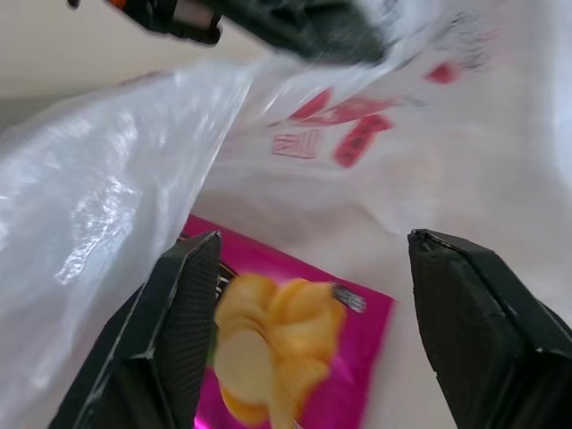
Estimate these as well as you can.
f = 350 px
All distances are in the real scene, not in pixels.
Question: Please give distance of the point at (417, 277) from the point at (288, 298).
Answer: Roughly 11.1 cm

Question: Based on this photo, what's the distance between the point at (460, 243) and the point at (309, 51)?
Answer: Roughly 6.6 cm

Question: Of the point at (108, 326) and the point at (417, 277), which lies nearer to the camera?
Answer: The point at (108, 326)

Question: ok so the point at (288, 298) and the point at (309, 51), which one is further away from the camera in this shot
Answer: The point at (288, 298)

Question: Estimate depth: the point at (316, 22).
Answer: Roughly 9.8 cm

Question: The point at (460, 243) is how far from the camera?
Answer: Roughly 8.0 cm

